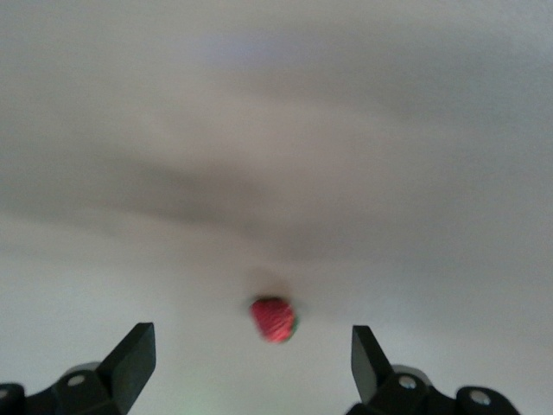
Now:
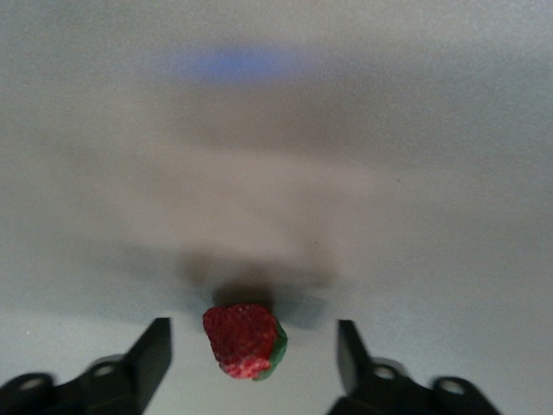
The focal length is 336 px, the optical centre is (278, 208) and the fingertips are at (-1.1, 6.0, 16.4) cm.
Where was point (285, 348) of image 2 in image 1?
[299, 324]
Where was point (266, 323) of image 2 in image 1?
[288, 312]
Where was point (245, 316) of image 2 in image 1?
[276, 309]
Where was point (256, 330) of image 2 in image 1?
[282, 316]
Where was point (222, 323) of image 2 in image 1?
[263, 313]
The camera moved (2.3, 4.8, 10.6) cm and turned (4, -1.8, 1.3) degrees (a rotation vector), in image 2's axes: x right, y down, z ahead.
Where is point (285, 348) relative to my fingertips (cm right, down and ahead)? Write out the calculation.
In image 1: (299, 324)
Lens distortion: small, but the point shifts too little to triangulate reliably
Estimated depth ≈ 15.0 cm
Right of the camera = (x - centre x) × depth / focal length = (285 - 278) × 15.0 / 336 = 0.3 cm
Down from the camera = (y - centre y) × depth / focal length = (348 - 208) × 15.0 / 336 = 6.2 cm
Offset = (right, down, depth) - fingertips = (0.3, 6.2, 15.0) - (-1.1, 6.0, 16.4) = (1.4, 0.2, -1.4) cm
Between the fingers? yes
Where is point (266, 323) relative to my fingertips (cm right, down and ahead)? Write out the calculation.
In image 1: (288, 312)
Lens distortion: small
With the camera's turn undone = (288, 312) rotated by (-4, 1.8, -1.3) degrees = (302, 338)
Shift in x = 302 - 266 = 36 px
Pixels from centre = 302 - 278 = 24 px
Depth = (focal length × move right - pixels from centre × move ahead) / shift = (336 × 2.3 - 24 × 10.6) / 36 = (772.8 - 254.4) / 36 = 518.4 / 36 = 14.4 cm
Right of the camera = (x - centre x) × depth / focal length = (266 - 278) × 14.4 / 336 = -0.5 cm
Down from the camera = (y - centre y) × depth / focal length = (323 - 208) × 14.4 / 336 = 4.9 cm
Offset = (right, down, depth) - fingertips = (-0.5, 4.9, 14.4) - (-1.1, 6.0, 16.4) = (0.6, -1.1, -2.0) cm
Between the fingers? maybe
